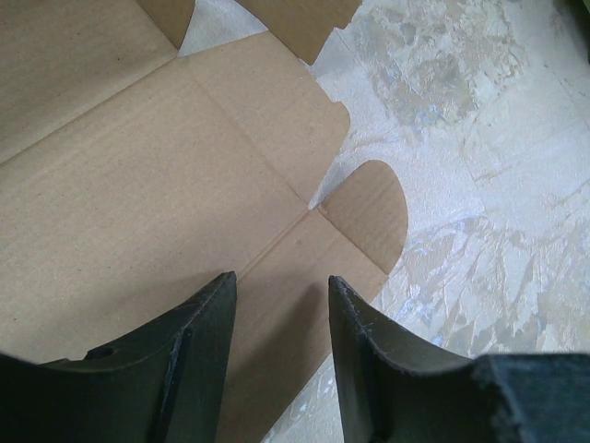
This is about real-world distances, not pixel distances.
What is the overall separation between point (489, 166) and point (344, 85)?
0.109m

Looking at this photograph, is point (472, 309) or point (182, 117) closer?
point (182, 117)

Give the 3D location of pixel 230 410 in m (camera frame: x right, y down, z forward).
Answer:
(-0.028, 0.074, 0.142)

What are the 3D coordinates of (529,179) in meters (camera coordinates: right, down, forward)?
(0.154, -0.030, 0.239)

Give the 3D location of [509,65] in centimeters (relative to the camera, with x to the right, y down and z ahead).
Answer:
(14.6, -11.1, 24.9)

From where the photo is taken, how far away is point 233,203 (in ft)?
0.517

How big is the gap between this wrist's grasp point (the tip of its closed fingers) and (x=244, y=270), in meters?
0.018

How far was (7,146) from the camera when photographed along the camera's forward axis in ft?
0.424

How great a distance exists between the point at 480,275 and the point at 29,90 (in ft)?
0.772

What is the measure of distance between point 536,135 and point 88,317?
0.943 ft

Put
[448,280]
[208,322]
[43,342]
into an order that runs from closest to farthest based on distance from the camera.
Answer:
[208,322]
[43,342]
[448,280]

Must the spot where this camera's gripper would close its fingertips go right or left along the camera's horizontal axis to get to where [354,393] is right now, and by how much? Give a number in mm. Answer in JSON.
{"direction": "right", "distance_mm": 21}

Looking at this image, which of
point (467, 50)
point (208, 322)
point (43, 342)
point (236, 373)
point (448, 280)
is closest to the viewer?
point (208, 322)

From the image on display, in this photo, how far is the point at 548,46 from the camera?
0.888 ft

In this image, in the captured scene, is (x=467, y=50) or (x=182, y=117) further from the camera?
(x=467, y=50)

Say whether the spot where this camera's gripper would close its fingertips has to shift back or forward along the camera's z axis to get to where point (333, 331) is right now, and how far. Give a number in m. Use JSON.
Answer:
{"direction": "back", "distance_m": 0.021}

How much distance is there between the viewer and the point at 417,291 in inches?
7.49

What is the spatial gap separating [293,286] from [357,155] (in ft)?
0.250

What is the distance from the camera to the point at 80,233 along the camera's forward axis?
0.438 ft

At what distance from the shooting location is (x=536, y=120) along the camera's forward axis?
0.251m

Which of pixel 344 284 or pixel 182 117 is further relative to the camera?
pixel 182 117

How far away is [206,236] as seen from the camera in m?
0.151

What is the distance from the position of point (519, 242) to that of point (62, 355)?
24.7 centimetres

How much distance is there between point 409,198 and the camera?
0.647ft

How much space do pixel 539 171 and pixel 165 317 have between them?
0.843 feet

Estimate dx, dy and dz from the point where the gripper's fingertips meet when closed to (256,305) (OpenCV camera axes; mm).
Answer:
(-11, 10, 5)

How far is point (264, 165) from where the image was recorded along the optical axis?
0.545ft
